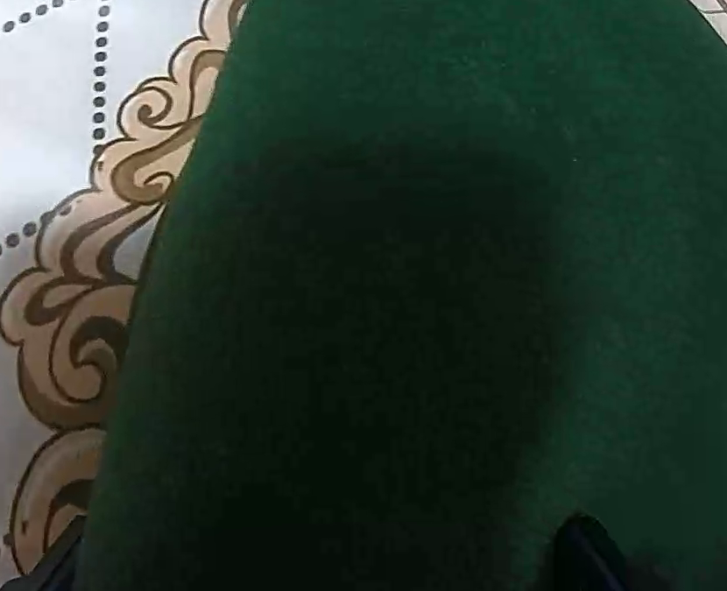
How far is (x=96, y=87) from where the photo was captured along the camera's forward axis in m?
0.102

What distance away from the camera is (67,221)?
9.7 centimetres

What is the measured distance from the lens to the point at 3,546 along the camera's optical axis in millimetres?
81

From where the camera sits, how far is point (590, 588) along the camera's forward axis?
0.085 metres

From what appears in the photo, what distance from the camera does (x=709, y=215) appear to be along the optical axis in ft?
0.425

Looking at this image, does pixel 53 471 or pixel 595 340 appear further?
pixel 595 340

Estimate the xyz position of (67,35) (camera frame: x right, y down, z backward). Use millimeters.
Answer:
(-65, -62, -100)

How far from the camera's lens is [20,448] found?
8.7 centimetres

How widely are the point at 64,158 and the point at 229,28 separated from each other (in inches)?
1.98

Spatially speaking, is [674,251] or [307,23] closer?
[307,23]

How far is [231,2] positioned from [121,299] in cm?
7.8

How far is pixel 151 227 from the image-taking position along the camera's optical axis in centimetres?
10.5

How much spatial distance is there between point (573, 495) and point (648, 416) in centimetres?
2.9

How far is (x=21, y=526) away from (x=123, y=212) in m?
0.067

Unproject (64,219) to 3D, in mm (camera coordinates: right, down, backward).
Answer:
(-60, -17, -97)

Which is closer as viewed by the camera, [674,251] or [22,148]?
[22,148]

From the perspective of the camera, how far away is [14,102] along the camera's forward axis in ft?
0.307

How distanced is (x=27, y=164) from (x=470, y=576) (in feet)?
0.413

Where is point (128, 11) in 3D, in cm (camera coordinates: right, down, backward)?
(-5.3, -6.9, -10.6)

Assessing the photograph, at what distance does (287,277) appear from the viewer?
0.293 feet

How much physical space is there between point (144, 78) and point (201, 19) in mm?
21
